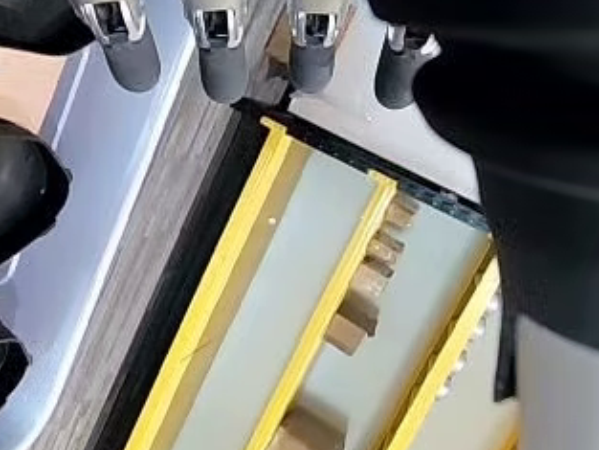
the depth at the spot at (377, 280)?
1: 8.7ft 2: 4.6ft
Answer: 2
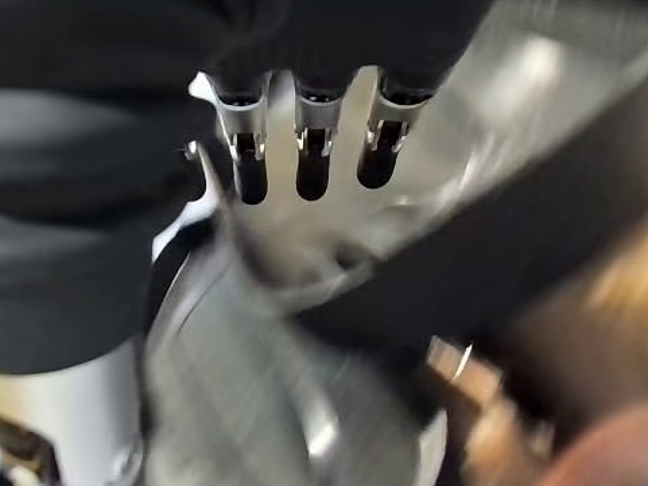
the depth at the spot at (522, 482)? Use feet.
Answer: 0.4ft
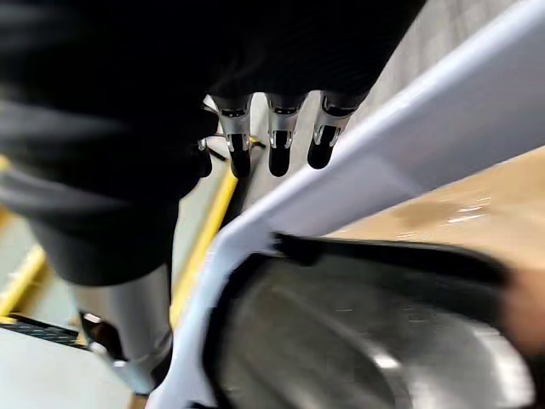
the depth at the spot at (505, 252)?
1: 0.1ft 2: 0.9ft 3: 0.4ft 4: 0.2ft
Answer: 3
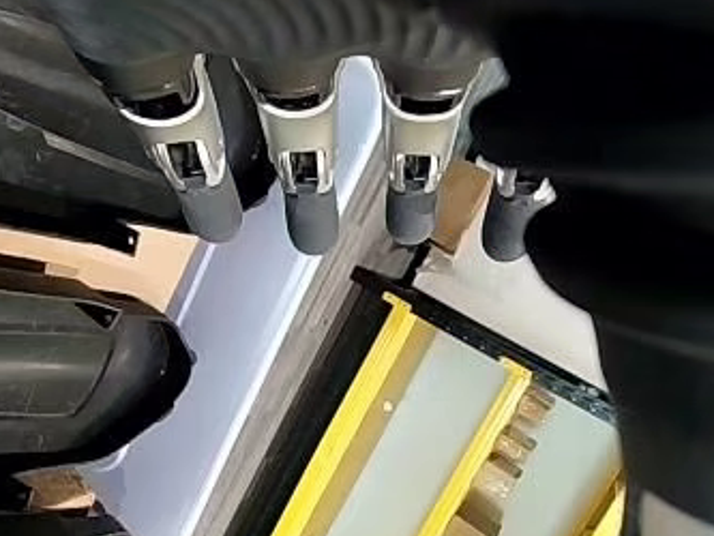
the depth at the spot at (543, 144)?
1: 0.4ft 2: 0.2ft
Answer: 2
